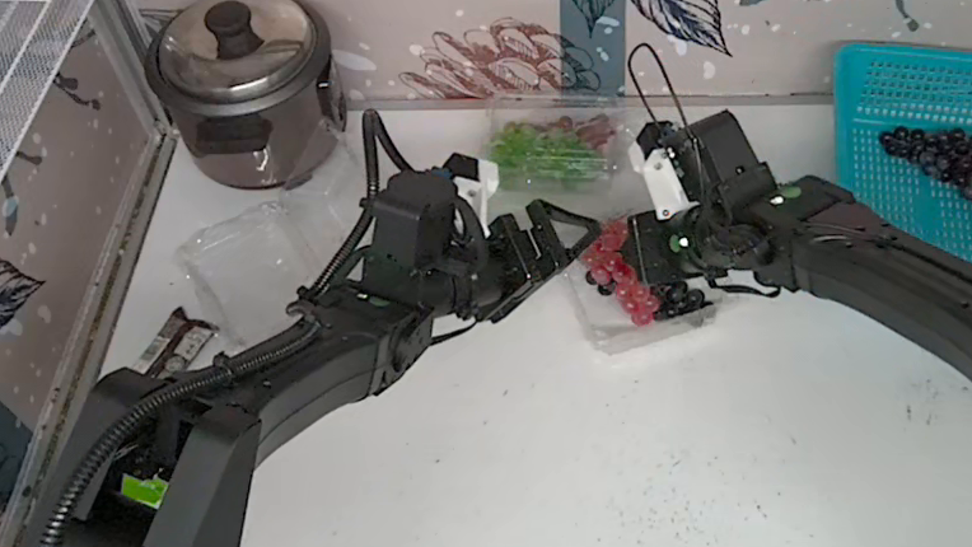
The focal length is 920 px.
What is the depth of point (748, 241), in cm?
68.3
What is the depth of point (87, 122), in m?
1.138
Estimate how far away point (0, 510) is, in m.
0.940
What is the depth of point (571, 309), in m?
1.001
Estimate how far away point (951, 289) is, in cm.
56.9
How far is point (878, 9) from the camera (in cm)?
117.8
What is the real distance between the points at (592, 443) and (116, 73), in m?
0.767
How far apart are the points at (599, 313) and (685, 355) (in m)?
0.103
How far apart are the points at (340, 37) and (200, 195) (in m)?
0.266
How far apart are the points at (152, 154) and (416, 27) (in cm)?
41.1
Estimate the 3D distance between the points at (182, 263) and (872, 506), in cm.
79.2
